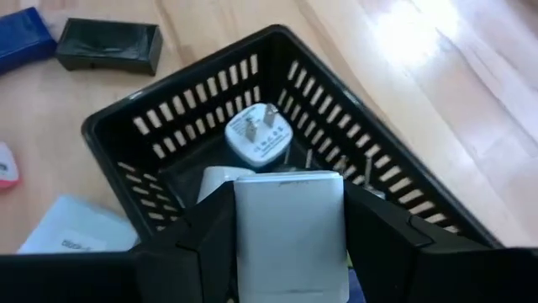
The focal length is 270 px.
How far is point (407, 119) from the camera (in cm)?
19.7
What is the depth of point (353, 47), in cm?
22.1
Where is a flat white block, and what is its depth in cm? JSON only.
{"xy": [289, 223], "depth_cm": 9.0}
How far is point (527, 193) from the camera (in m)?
0.182
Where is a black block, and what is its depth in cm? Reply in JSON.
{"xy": [107, 44], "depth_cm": 18.2}
